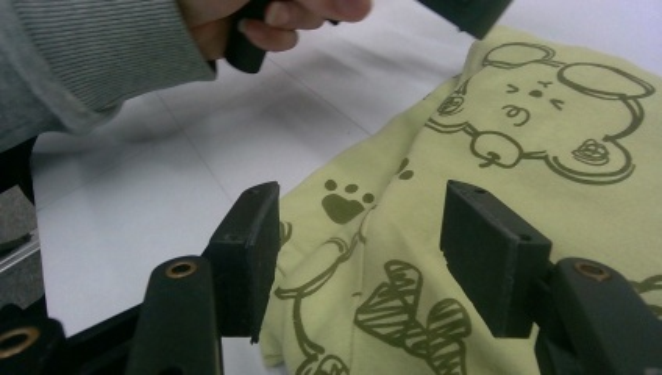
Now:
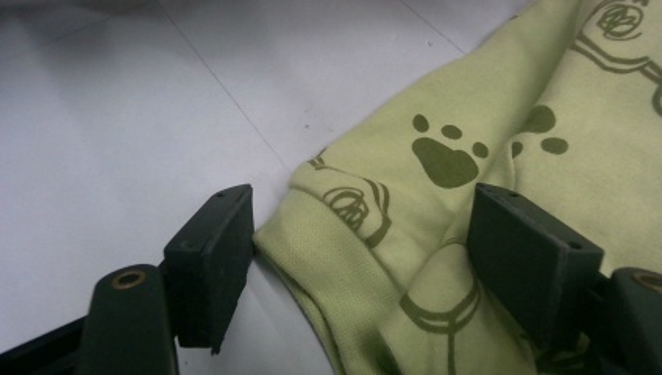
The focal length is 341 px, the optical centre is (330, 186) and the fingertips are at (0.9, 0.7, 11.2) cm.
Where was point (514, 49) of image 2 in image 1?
[399, 129]
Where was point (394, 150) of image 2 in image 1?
[309, 204]
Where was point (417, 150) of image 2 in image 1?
[325, 202]
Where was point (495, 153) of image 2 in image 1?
[377, 198]
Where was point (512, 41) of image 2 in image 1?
[399, 125]
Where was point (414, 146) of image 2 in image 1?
[324, 200]
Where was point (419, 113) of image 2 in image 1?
[330, 178]
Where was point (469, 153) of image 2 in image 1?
[359, 201]
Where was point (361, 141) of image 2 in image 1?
[289, 200]
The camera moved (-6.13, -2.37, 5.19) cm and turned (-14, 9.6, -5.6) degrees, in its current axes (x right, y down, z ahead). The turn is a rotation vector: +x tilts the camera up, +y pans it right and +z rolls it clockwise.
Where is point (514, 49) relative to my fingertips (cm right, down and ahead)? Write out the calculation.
Same point in image 1: (399, 129)
Lens distortion: small
Without the rotation = (399, 129) rotated by (14, -9.6, 5.6) degrees = (353, 45)
Shift in x = 353 − 514 = -161 px
Pixels from centre = 353 − 330 = 23 px
Depth = (focal length × move right − pixels from centre × move ahead) ÷ shift = (341 × (-6.13) − 23 × 5.19) ÷ (-161) = (-2090.33 − 119.37) ÷ (-161) = -2209.7 ÷ (-161) = 13.7 cm
Right of the camera = (x − centre x) × depth ÷ focal length = (514 − 330) × 13.7 ÷ 341 = 7.4 cm
Down from the camera = (y − centre y) × depth ÷ focal length = (49 − 186) × 13.7 ÷ 341 = -5.5 cm
From the fingertips = (right, down, depth) − fingertips = (7.4, -5.5, 13.7) − (0.9, 0.7, 11.2) = (6.5, -6.2, 2.5) cm
If I closed now, would that point be between the fingertips? no
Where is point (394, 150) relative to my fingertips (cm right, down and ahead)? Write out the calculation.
Same point in image 1: (309, 204)
Lens distortion: small
Without the rotation = (309, 204) rotated by (14, -9.6, 5.6) degrees = (252, 114)
Shift in x = 252 − 394 = -142 px
Pixels from centre = 252 − 330 = -78 px
Depth = (focal length × move right − pixels from centre × move ahead) ÷ shift = (341 × (-6.13) − (-78) × 5.19) ÷ (-142) = (-2090.33 − (-404.82)) ÷ (-142) = -1685.51 ÷ (-142) = 11.9 cm
Right of the camera = (x − centre x) × depth ÷ focal length = (394 − 330) × 11.9 ÷ 341 = 2.2 cm
Down from the camera = (y − centre y) × depth ÷ focal length = (150 − 186) × 11.9 ÷ 341 = -1.3 cm
From the fingertips = (right, down, depth) − fingertips = (2.2, -1.3, 11.9) − (0.9, 0.7, 11.2) = (1.3, -2.0, 0.7) cm
If I closed now, would that point be between the fingertips? maybe
